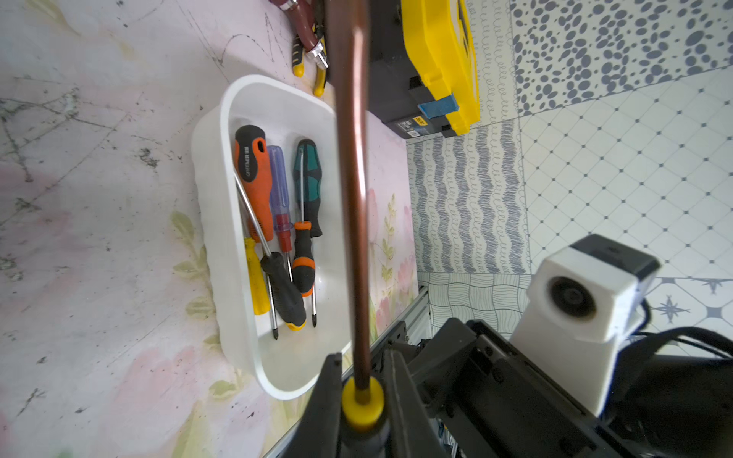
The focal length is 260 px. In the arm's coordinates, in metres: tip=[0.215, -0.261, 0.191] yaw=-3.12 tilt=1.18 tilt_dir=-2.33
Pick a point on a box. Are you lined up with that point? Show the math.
Box: pixel (207, 166)
Where the gripper would land if it went straight down: (148, 333)
Gap right in the image ≈ 0.002 m
Gap up in the image ≈ 0.111 m
Image right, in the arm's axes = (cos(yaw), sin(yaw)) = (cos(-3.12), sin(-3.12)) = (-1.000, -0.022)
Image up, in the arm's axes = (-sin(yaw), cos(yaw)) = (0.022, -1.000)
Move = gap right × image right + gap up × image up = 0.002 × (-1.000, -0.022) + 0.111 × (0.022, -1.000) = (0.000, -0.111) m
Goal = tip + move = (0.215, -0.261) + (0.000, -0.111) = (0.215, -0.372) m
Length of the move = √(0.000² + (-0.111)²) = 0.111 m
Lined up (within 0.02 m)? 0.111 ≥ 0.02, so no
